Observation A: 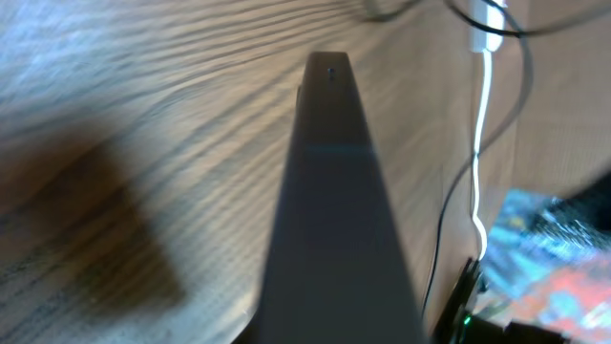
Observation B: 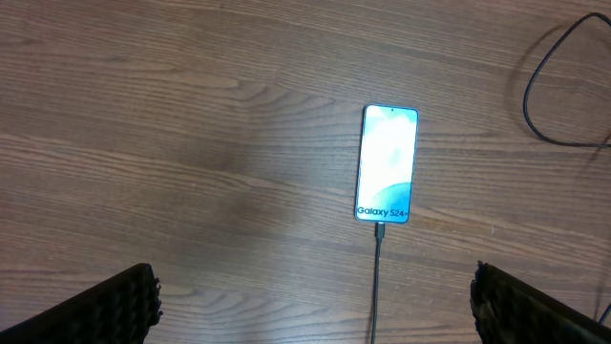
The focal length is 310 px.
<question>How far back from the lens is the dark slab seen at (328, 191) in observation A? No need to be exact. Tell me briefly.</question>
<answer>60 mm.</answer>
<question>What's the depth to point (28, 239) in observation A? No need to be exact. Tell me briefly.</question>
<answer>About 105 mm from the camera.</answer>
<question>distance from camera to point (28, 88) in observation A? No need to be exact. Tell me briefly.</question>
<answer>Estimated at 99 mm.</answer>
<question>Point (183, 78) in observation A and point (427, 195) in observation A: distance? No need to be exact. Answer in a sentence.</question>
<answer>They're about 330 mm apart.</answer>
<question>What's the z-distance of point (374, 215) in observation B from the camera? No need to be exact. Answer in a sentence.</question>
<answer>The camera is 422 mm from point (374, 215) in observation B.</answer>
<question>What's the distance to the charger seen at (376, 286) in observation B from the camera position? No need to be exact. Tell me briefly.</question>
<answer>431 mm.</answer>
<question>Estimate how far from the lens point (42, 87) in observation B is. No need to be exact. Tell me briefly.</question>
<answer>390 mm.</answer>
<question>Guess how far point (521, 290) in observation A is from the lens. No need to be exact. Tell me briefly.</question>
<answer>1036 mm from the camera.</answer>
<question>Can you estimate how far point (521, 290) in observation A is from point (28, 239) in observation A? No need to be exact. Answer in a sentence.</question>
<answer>I'd say 1296 mm.</answer>
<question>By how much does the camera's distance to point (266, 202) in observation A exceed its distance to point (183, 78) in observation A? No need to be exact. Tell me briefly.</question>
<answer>Just about 48 mm.</answer>
